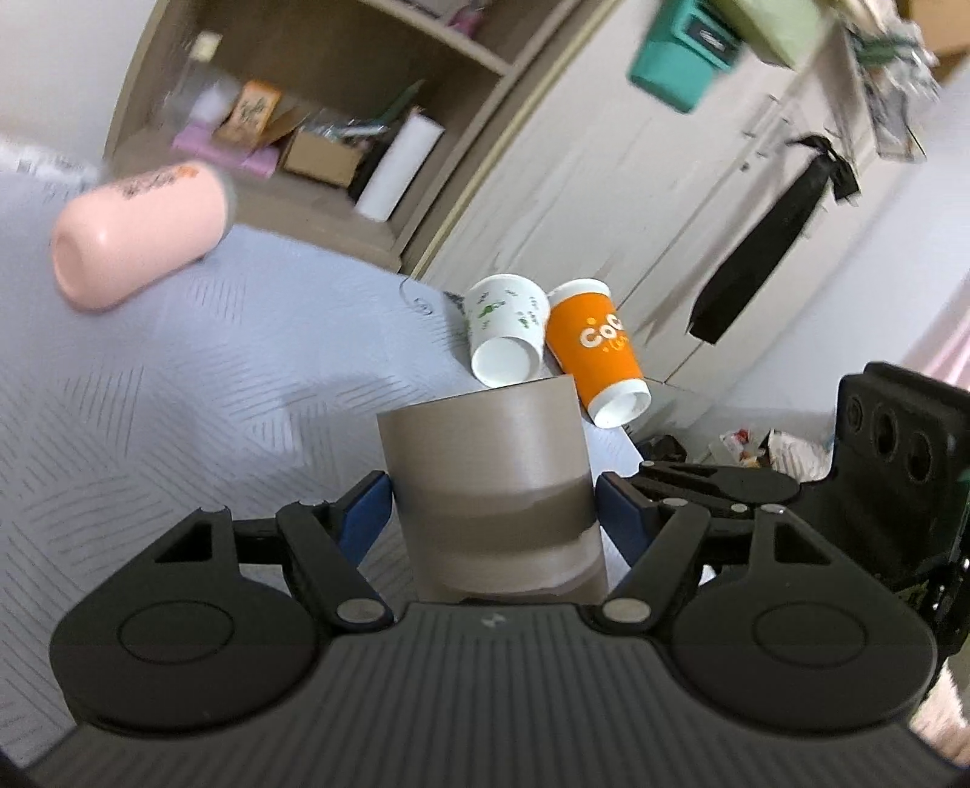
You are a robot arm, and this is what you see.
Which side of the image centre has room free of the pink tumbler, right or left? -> Right.
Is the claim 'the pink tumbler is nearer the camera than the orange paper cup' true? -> Yes.
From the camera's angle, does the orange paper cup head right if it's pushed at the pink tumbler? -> No.
